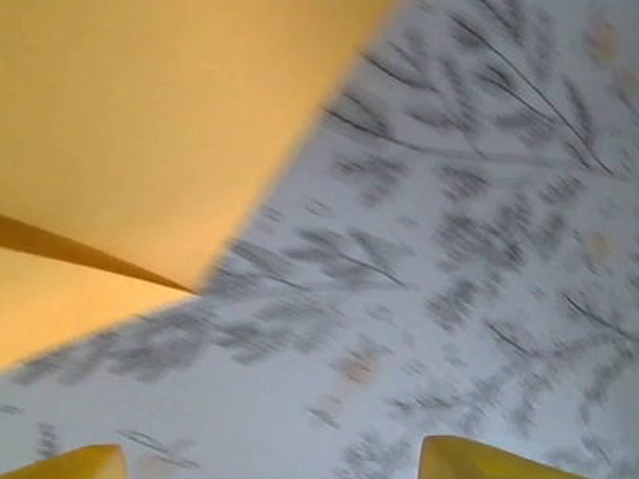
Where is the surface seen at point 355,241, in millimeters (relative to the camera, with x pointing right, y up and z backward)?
(10, 0, -179)

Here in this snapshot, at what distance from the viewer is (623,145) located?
0.727ft

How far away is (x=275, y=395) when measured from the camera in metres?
0.17

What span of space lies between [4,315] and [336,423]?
0.10 meters

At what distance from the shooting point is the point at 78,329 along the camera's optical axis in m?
0.14

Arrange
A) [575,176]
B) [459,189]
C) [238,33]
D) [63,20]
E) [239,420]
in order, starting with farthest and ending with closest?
[575,176]
[459,189]
[239,420]
[238,33]
[63,20]

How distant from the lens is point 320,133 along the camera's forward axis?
0.17 m

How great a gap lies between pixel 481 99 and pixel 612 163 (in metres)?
0.06

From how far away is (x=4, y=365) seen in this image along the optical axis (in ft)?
0.45

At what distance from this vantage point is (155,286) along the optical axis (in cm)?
15.0

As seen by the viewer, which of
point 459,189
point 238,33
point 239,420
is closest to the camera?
point 238,33

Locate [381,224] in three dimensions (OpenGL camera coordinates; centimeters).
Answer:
(1.7, 0.4, -18.2)

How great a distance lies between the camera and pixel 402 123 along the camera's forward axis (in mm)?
180

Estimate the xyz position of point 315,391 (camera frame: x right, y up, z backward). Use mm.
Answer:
(-1, -43, -180)

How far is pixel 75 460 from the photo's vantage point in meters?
0.08

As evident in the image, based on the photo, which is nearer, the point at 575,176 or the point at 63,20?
the point at 63,20

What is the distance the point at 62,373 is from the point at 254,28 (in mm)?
94

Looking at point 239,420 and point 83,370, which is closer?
point 83,370

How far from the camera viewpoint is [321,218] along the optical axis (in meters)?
0.17

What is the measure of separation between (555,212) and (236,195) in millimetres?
112

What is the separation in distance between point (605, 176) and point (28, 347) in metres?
0.19

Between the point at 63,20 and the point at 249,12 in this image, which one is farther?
the point at 249,12

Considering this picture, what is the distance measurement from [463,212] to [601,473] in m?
0.12
